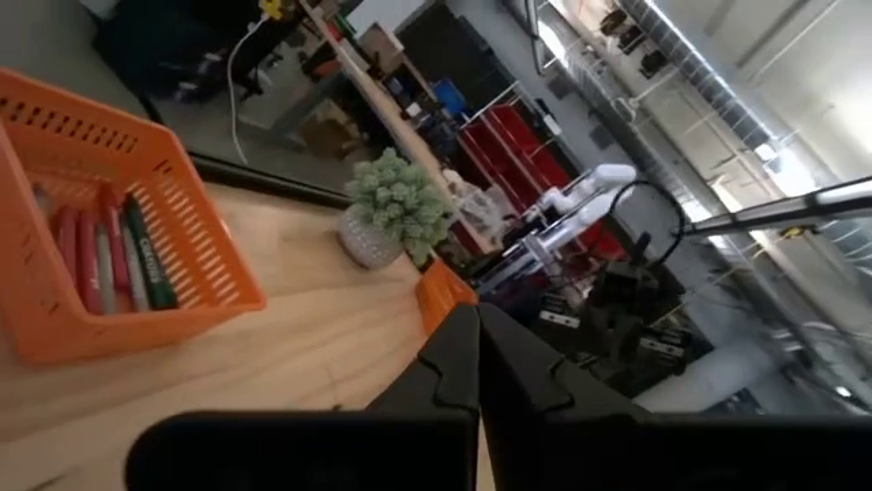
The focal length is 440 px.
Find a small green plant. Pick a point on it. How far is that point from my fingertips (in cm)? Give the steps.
Where the fingertips would meet: pixel (479, 327), depth ≈ 11.0 cm
Small green plant: pixel (401, 205), depth ≈ 55.0 cm
Ahead = object depth − fingertip depth = 55.0 − 11.0 = 44.0 cm
Right of the fingertips ≈ -5.7 cm
Down from the fingertips ≈ -7.4 cm
Straight-line distance = √(ahead² + right² + down²) = √(44.0² + (-5.7)² + (-7.4)²) = 45.0 cm
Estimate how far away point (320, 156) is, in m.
3.568
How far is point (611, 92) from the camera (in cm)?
388.0
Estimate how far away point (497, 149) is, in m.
4.486
